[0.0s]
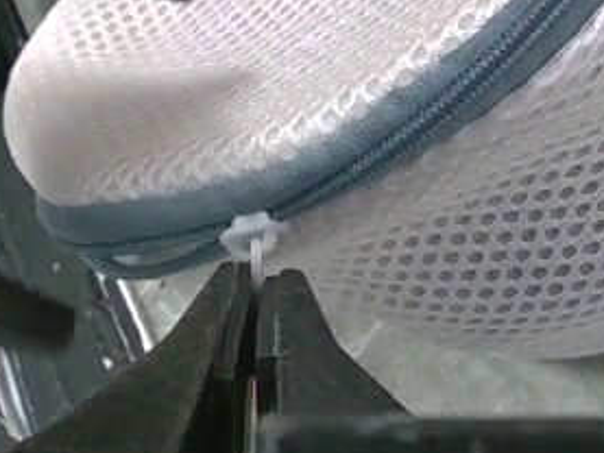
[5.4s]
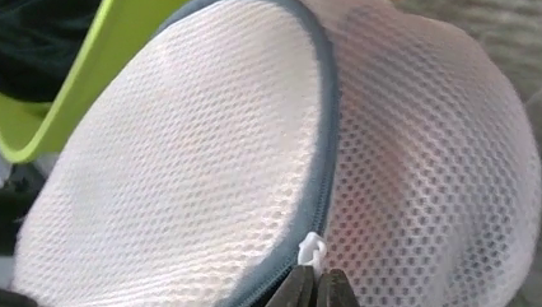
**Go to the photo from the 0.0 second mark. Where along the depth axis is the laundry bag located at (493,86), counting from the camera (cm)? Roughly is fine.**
Maybe 13 cm.

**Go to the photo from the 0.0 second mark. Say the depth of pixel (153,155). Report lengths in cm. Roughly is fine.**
It's roughly 16 cm from the lens.

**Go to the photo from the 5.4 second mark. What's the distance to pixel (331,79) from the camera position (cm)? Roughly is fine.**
About 18 cm.

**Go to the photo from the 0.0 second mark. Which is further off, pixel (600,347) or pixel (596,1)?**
Pixel (600,347) is deeper.

